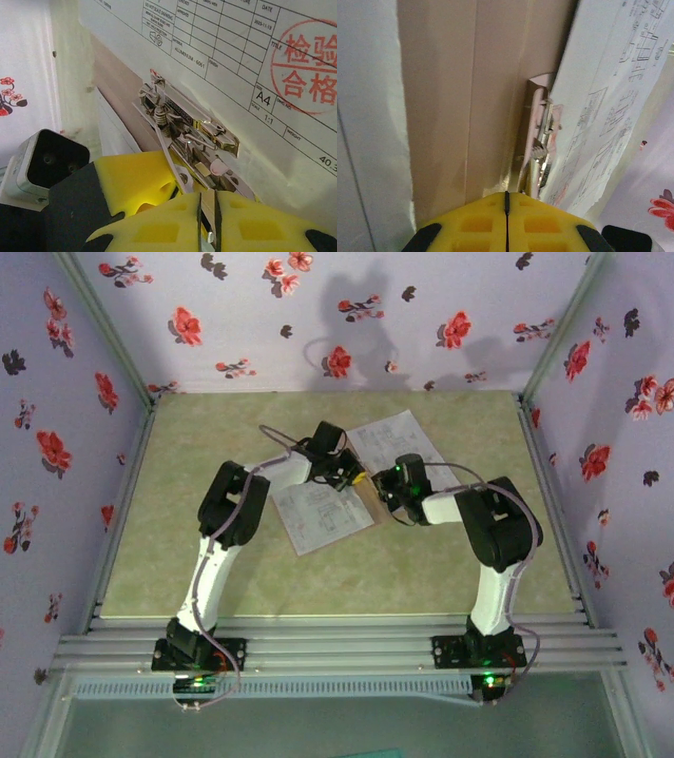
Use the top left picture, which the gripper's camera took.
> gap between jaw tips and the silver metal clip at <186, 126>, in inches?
1.5 in
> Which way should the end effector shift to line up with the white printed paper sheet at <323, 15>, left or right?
right
